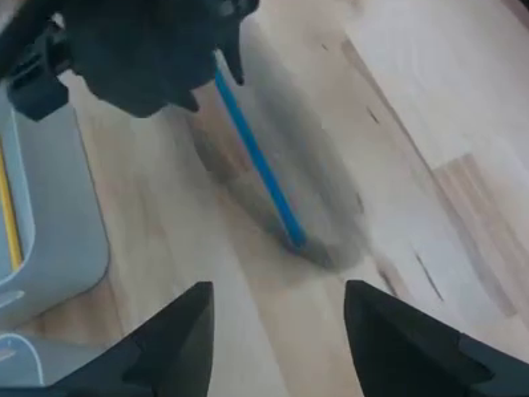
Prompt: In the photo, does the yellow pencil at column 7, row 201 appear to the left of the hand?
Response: Yes

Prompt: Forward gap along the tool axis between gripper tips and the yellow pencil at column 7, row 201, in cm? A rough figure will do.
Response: About 25cm

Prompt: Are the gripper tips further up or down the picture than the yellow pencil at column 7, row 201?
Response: Down

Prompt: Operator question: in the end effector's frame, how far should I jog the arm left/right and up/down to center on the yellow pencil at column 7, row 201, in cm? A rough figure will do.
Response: Left: 21cm / down: 6cm

